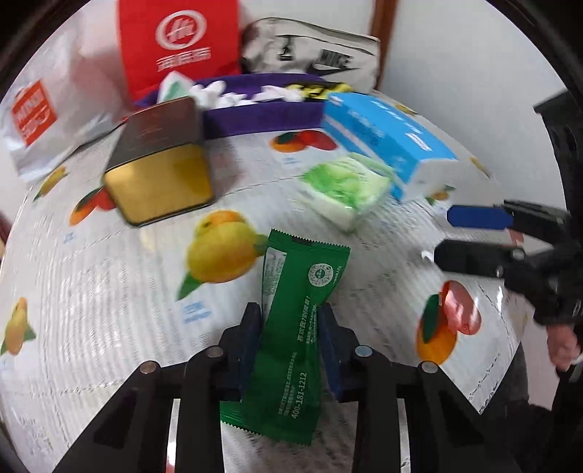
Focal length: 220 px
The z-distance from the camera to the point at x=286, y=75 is 34.4 centimeters.
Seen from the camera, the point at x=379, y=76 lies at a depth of 55.1 centimeters.
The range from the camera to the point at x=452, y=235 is 17.9 centimeters.
